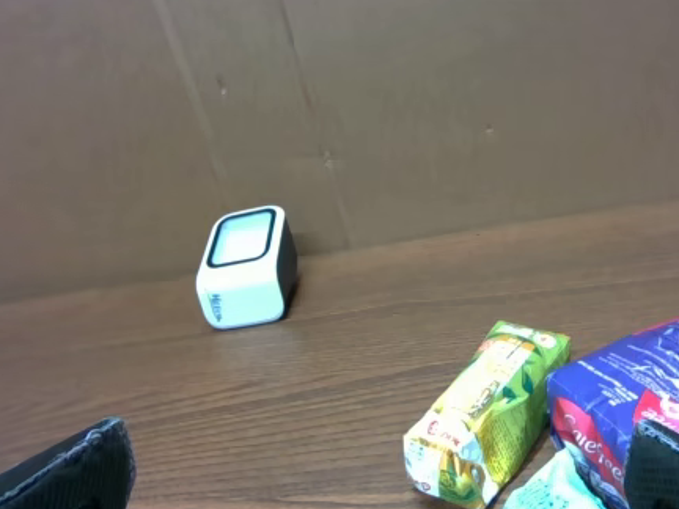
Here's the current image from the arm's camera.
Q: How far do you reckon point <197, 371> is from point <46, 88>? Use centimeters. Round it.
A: Best guess: 43cm.
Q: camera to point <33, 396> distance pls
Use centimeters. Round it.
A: Around 53cm.
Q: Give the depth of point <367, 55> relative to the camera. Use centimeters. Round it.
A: The depth is 55cm.
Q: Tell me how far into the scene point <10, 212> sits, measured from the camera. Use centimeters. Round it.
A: About 77cm.
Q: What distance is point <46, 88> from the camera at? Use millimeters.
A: 666mm, roughly.
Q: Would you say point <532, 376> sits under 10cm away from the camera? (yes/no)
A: No
